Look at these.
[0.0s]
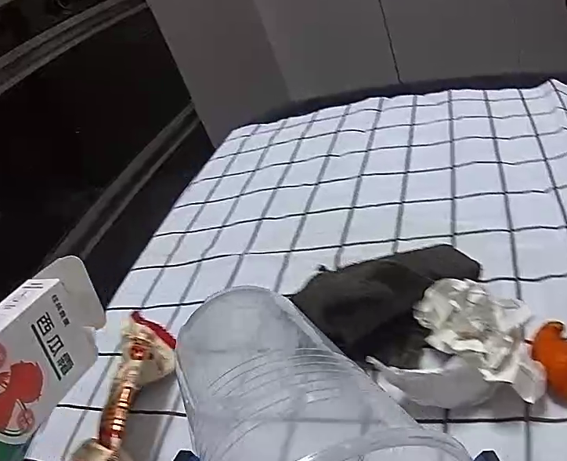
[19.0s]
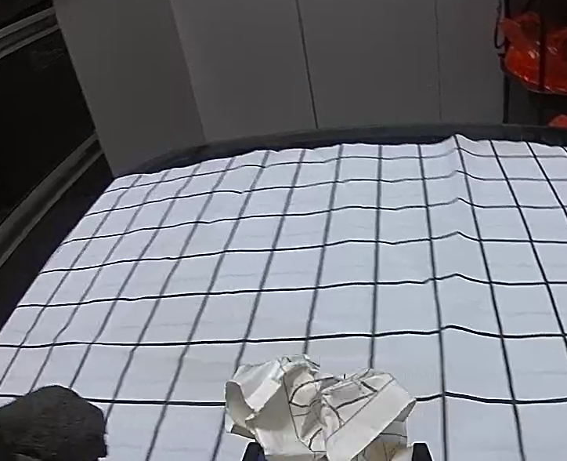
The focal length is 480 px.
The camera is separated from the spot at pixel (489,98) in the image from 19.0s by 123.3 centimetres.
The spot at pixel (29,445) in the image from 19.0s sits 15.6 centimetres from the camera.
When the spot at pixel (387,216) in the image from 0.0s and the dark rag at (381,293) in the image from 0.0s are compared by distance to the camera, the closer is the dark rag at (381,293) in the image from 0.0s.
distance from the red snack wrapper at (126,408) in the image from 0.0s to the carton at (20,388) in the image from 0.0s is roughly 6.8 centimetres
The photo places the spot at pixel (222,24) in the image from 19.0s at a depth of 128.4 centimetres.
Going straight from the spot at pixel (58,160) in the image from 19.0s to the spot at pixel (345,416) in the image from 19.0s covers 89.0 centimetres.
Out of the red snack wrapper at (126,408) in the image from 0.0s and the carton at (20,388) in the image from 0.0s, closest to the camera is the carton.
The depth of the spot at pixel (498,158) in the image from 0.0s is 37.2 centimetres.
